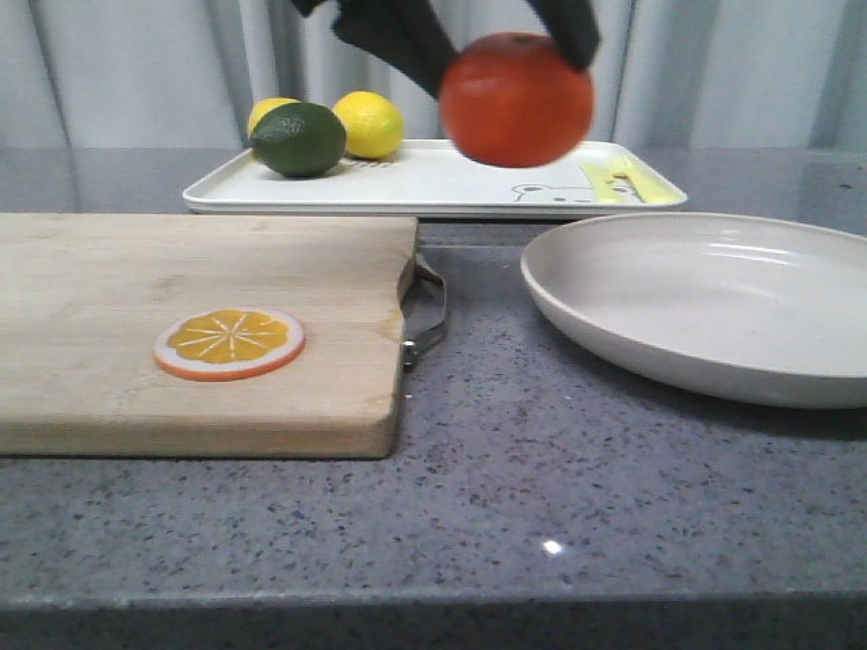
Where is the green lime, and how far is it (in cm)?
(290, 140), 56.5 cm
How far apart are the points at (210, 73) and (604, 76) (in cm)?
43.0
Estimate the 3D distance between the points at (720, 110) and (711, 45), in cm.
7.5
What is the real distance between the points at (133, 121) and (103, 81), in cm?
5.1
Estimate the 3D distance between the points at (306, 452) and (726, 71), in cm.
76.1
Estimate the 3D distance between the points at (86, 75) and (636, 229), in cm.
65.6
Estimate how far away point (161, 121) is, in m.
0.743
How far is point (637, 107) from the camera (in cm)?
74.6
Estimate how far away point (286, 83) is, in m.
0.835
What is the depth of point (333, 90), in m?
0.752
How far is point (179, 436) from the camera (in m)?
0.222
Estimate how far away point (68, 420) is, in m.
0.219
